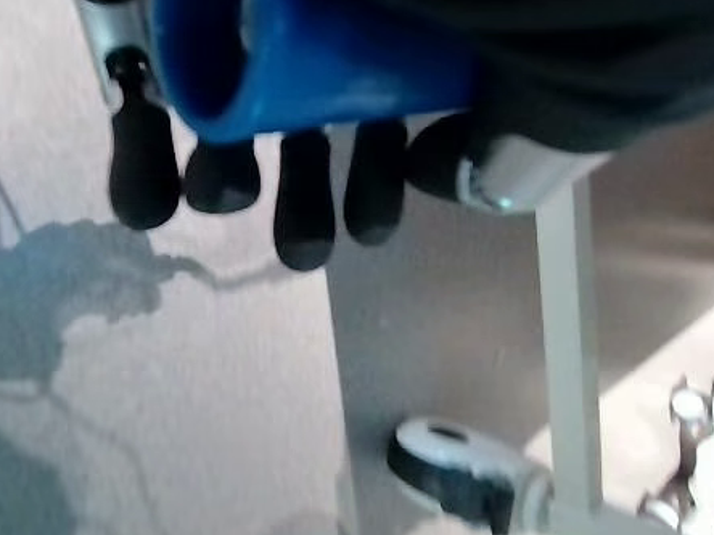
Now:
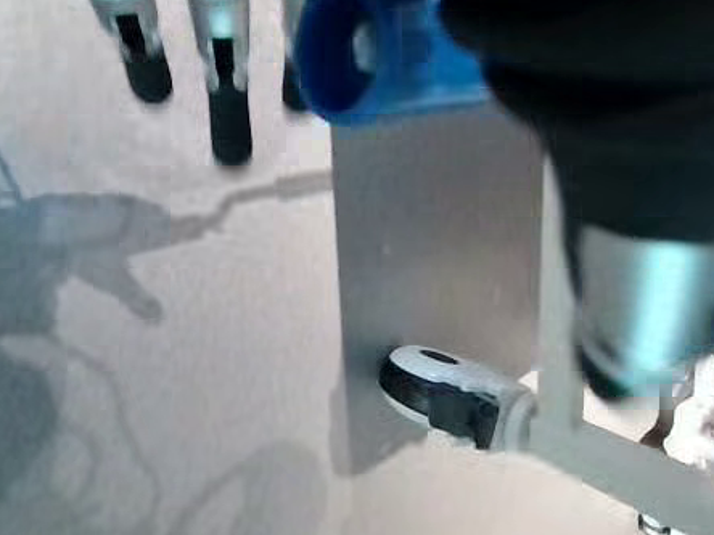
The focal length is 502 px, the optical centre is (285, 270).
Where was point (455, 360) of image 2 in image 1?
[464, 435]
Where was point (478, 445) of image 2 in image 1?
[495, 532]
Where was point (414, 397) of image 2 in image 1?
[424, 480]
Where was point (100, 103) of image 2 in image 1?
[82, 211]
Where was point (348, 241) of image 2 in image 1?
[343, 317]
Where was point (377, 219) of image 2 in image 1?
[371, 291]
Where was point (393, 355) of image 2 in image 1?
[399, 433]
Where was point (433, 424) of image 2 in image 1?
[446, 509]
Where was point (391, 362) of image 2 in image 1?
[397, 442]
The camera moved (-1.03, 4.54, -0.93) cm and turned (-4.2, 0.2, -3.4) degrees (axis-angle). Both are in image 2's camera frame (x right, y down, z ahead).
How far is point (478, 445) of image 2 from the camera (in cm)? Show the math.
In image 1: (495, 532)
Lens distortion: small
Corrected for the turn = (495, 532) rotated by (4.2, -0.2, 3.4) degrees = (471, 498)
Disparity in y = 498 - 445 = 53 px
Pixels from centre = 498 - 270 = 228 px
Depth = (focal length * move down - pixels from centre * move ahead) / disparity = (502 * 4.54 - 228 * (-0.93)) / 53 = (2279.08 - (-212.04)) / 53 = 2491.12 / 53 = 47.0 cm
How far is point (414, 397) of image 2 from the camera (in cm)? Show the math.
In image 1: (424, 480)
Lens distortion: small
Corrected for the turn = (424, 480) rotated by (4.2, -0.2, 3.4) degrees = (407, 445)
Disparity in y = 445 - 397 = 48 px
Pixels from centre = 445 - 270 = 175 px
Depth = (focal length * move down - pixels from centre * move ahead) / disparity = (502 * 4.54 - 175 * (-0.93)) / 48 = (2279.08 - (-162.75)) / 48 = 2441.83 / 48 = 50.9 cm
